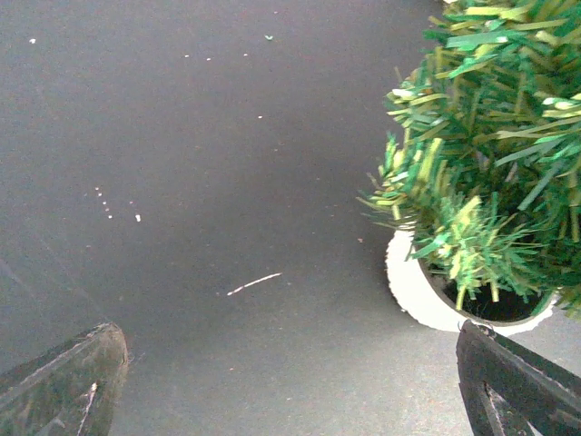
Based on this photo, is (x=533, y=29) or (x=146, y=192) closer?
(x=533, y=29)

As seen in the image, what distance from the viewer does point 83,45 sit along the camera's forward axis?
326 mm

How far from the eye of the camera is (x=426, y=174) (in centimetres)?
12.2

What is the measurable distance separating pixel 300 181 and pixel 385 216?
7.7cm

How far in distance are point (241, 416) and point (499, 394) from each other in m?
0.195

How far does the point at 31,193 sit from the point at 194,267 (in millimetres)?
138

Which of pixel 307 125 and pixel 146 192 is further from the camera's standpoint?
pixel 307 125

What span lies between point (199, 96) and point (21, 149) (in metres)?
0.149

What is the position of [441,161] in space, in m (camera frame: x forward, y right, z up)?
(0.126, 0.053, 0.021)

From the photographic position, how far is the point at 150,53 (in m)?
0.333

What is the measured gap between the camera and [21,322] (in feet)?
0.773

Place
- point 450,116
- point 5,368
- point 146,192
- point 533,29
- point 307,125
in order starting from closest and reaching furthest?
point 533,29
point 450,116
point 5,368
point 146,192
point 307,125

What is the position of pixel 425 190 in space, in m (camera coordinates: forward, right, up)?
(0.123, 0.046, 0.010)

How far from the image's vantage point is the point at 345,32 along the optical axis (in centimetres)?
37.5

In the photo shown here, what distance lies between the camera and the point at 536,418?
0.065m

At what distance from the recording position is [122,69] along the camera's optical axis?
0.322 m

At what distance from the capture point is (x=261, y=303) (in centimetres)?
26.0
